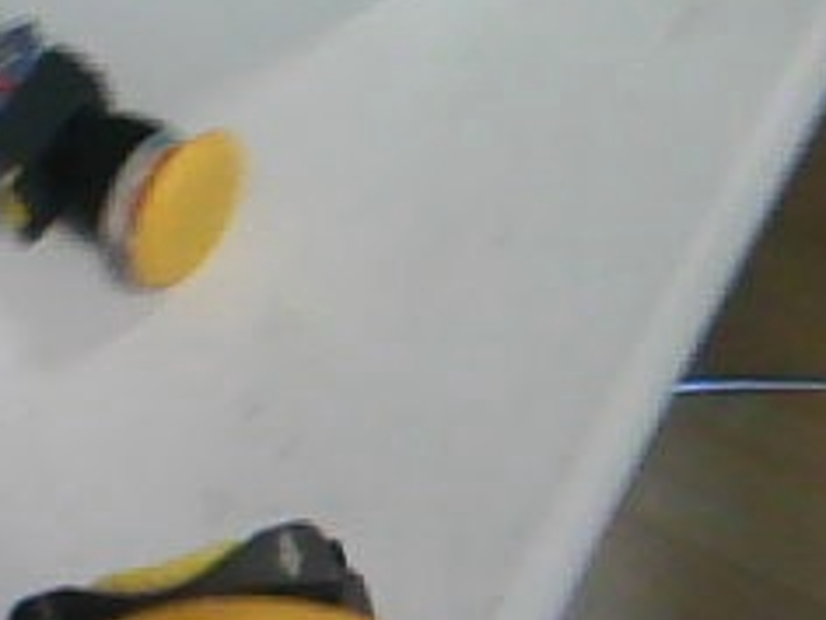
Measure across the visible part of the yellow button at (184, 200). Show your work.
Real span ~ 3.8 cm
Edges: (144, 283), (219, 132)
Apparent span = sqrt((219 - 144)**2 + (283 - 132)**2) = 169 px
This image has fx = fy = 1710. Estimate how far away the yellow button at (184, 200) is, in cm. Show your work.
Depth = focal length * real span / apparent span = 1710 * 3.8 / 169 = 38.4 cm
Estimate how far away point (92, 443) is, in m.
0.38
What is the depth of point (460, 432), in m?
0.38
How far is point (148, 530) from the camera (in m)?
0.37
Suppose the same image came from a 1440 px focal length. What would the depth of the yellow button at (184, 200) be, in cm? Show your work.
Depth = focal length * real span / apparent span = 1440 * 3.8 / 169 = 32.4 cm
